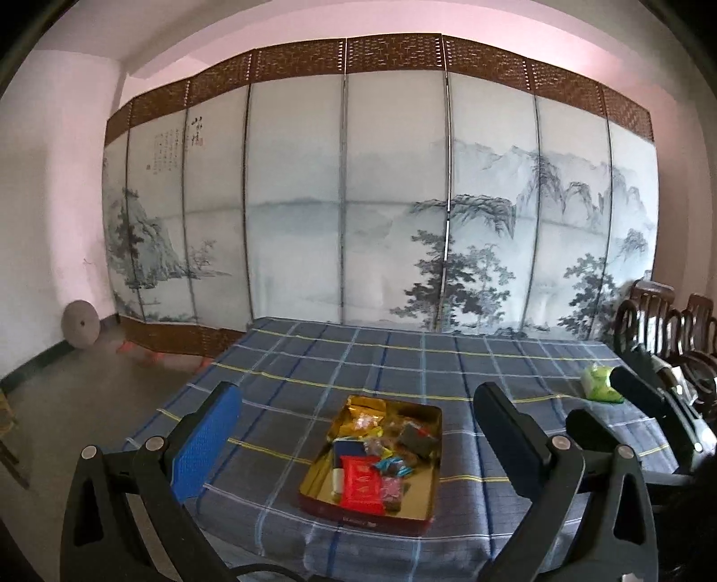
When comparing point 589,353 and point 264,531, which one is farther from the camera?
point 589,353

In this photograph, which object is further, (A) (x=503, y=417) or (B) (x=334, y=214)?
(B) (x=334, y=214)

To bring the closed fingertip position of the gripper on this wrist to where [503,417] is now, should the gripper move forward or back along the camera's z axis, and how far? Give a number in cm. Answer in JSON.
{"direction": "back", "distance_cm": 4.8}

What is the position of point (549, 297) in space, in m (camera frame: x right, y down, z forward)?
(1.035, -0.038, 1.225)

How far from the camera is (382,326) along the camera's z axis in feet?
4.612

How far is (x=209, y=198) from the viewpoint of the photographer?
128.9 cm

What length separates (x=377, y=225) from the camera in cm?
124.5

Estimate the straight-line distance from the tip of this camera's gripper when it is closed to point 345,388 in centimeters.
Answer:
48.0

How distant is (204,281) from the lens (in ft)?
4.826

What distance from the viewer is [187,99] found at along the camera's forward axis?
110.4 cm

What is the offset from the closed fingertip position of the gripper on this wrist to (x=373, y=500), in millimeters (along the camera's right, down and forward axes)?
(21, 220, 163)

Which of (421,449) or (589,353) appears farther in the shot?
(589,353)

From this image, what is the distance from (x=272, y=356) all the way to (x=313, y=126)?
42.59 inches

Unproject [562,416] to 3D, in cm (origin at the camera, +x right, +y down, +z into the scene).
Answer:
(44.6, 24.4, 43.9)

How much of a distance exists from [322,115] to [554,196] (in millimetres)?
1221

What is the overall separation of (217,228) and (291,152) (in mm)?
580

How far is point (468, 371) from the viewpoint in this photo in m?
0.644

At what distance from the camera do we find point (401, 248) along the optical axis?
1.254m

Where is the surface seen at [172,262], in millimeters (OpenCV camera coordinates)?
(-1177, -270, 1455)

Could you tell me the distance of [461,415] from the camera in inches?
19.33

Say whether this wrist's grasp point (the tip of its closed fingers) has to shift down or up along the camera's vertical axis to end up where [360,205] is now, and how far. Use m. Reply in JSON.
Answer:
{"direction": "up", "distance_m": 0.498}

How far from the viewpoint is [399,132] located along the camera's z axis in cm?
107.2

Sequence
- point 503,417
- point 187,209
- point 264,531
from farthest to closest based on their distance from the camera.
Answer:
point 187,209 → point 264,531 → point 503,417

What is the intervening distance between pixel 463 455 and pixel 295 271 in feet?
3.846

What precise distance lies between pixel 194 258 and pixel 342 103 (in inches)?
47.18

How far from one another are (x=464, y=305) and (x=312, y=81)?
53.99 inches

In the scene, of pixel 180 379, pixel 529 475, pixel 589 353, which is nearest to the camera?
pixel 529 475
